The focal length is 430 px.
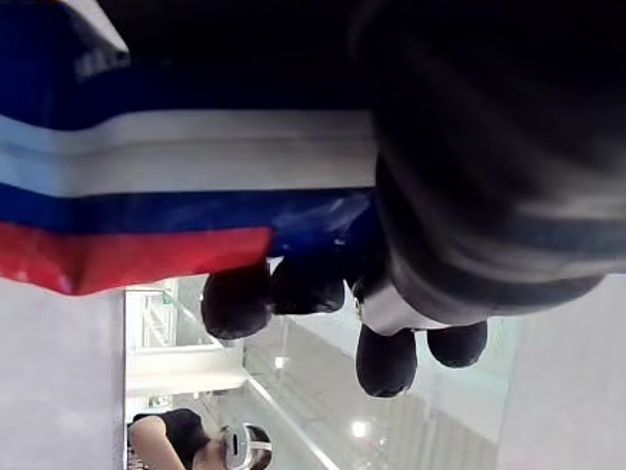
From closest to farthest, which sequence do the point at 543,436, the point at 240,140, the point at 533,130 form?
the point at 533,130 → the point at 240,140 → the point at 543,436

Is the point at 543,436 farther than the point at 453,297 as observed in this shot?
Yes

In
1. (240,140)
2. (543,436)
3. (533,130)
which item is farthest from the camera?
(543,436)

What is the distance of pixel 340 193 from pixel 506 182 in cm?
3.1

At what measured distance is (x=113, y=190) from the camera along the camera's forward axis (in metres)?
0.076

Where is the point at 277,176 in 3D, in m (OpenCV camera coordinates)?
(-0.006, -0.010, 0.078)

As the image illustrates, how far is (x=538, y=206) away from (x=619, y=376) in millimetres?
1186

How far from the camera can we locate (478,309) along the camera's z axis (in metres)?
0.079

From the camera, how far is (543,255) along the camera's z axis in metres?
0.063

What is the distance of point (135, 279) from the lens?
86 millimetres

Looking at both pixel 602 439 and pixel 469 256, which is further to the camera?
pixel 602 439

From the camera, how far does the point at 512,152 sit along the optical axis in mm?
54

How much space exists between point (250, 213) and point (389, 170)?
0.026 metres

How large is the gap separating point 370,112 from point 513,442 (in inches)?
37.36

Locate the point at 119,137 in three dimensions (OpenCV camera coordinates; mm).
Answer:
(-28, -14, 72)

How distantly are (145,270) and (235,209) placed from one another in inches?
0.80

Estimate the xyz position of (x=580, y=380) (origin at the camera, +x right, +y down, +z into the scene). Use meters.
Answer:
(0.589, 0.319, 0.860)

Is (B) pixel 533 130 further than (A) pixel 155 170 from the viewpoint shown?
No

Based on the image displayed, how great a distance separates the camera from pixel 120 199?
0.077m

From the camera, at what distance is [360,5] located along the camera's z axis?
5.6 centimetres

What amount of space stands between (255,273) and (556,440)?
40.10 inches

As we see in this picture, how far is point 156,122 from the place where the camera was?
71 millimetres

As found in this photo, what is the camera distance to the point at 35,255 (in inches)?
3.10
